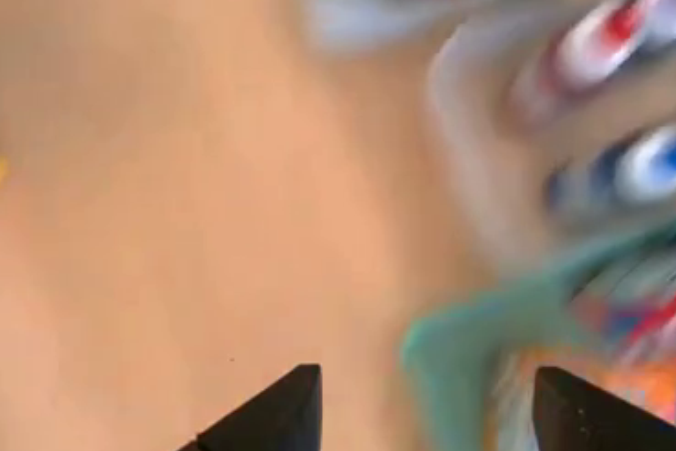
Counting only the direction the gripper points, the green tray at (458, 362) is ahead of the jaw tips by 22 centimeters.
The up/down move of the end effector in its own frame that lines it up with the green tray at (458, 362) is 11 centimeters down.
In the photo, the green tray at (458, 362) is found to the right of the gripper.
